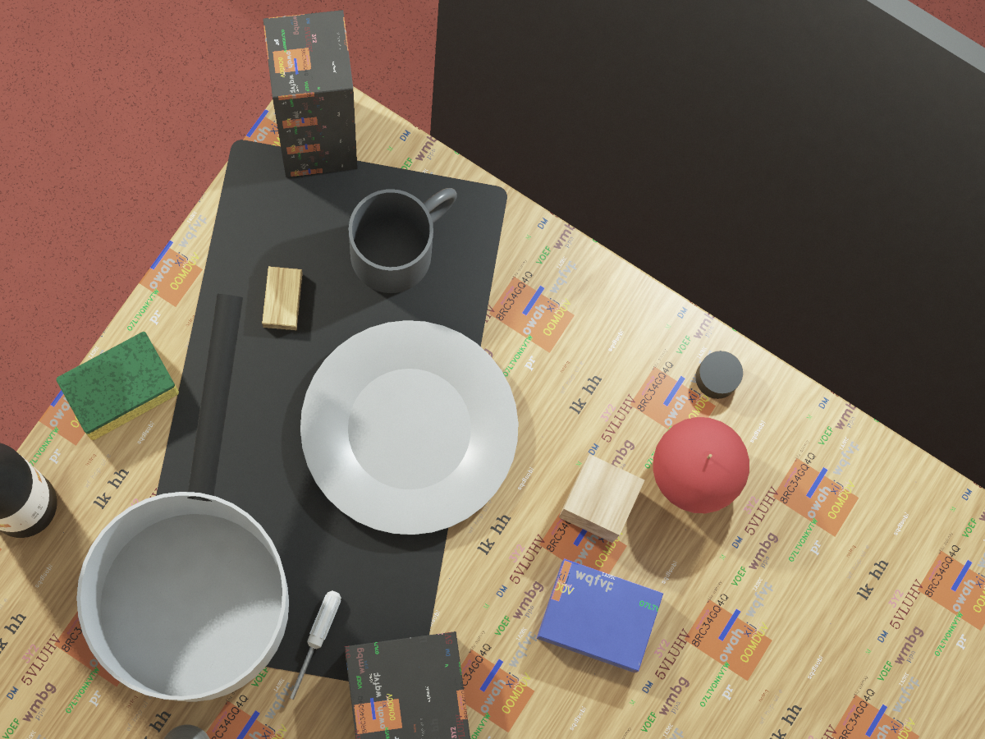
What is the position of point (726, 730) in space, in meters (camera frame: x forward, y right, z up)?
(1.624, 0.204, -0.313)

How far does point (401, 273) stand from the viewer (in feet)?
5.355

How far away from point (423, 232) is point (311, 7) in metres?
1.118

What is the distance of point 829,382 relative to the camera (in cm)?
253.7

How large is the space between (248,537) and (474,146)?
1.035m

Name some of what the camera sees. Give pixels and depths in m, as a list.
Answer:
- screwdriver (318,631): 1.609 m
- block (602,498): 1.608 m

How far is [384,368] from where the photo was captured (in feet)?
5.479

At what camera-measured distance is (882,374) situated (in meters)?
2.389

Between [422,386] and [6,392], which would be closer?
[422,386]

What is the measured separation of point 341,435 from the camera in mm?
1654

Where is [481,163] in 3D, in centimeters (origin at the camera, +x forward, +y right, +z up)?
(259.2, -1.5, 28.5)

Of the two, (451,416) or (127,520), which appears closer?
(127,520)

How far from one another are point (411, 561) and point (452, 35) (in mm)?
822

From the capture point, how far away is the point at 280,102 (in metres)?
1.523

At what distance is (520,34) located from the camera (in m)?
2.111

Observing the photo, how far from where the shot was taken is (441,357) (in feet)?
5.481

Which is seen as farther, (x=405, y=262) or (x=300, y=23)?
(x=405, y=262)

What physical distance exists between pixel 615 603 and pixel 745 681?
13.7 centimetres
